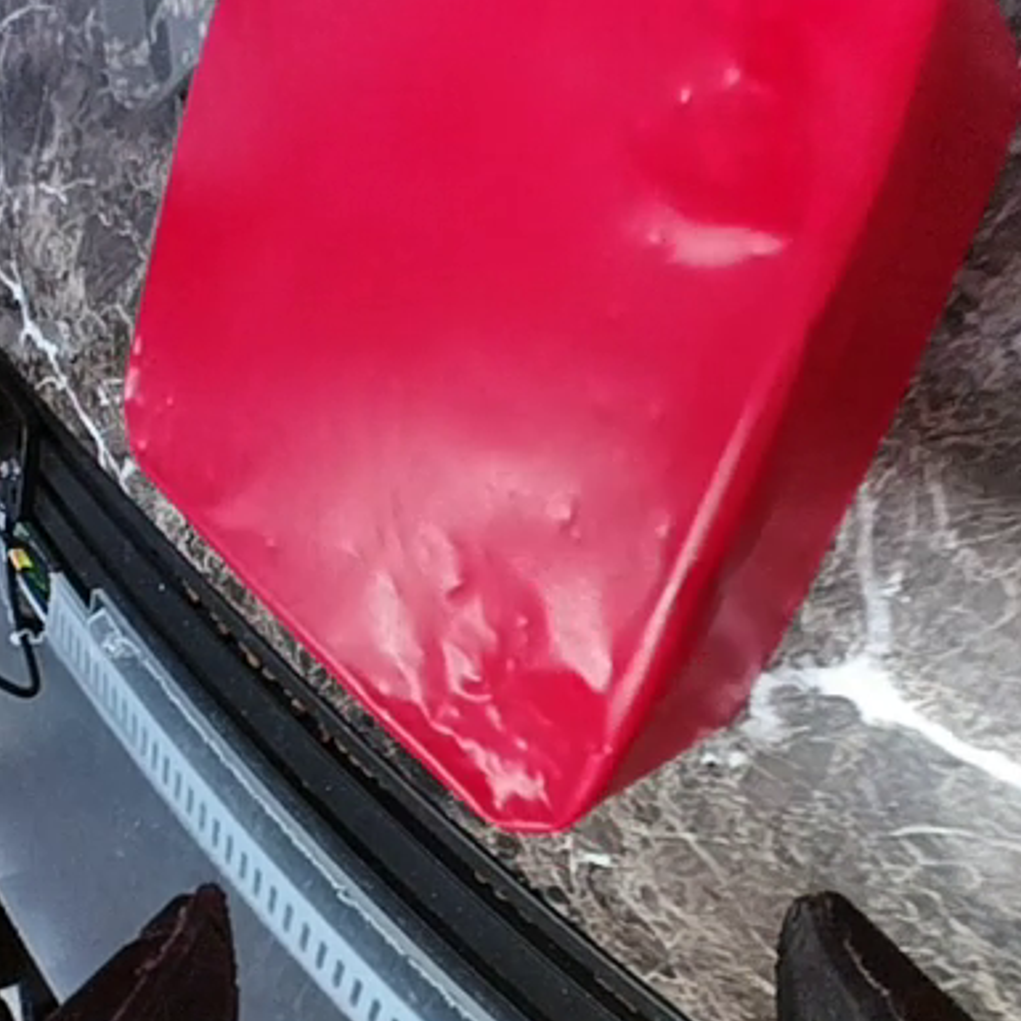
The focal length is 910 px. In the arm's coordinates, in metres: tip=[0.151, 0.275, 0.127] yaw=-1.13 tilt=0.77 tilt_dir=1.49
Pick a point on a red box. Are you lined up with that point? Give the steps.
Red box: at (590, 157)
Spot straight below the gripper: (856, 684)
Error right in the image ~ -0.025 m
Error up in the image ~ 0.099 m
Image right, in the arm's axes = (cos(yaw), sin(yaw)) = (cos(-1.13), sin(-1.13)) = (0.427, -0.904)
Image up, in the arm's axes = (-sin(yaw), cos(yaw)) = (0.904, 0.427)
Move = error right * image right + error up * image up = -0.025 * (0.427, -0.904) + 0.099 * (0.904, 0.427) = (0.079, 0.065) m
New position = tip + move = (0.151, 0.275) + (0.079, 0.065) = (0.230, 0.340) m
Distance to move = sqrt(0.079**2 + 0.065**2) = 0.102 m
Lined up (within 0.02 m)? 0.102 >= 0.02, so no
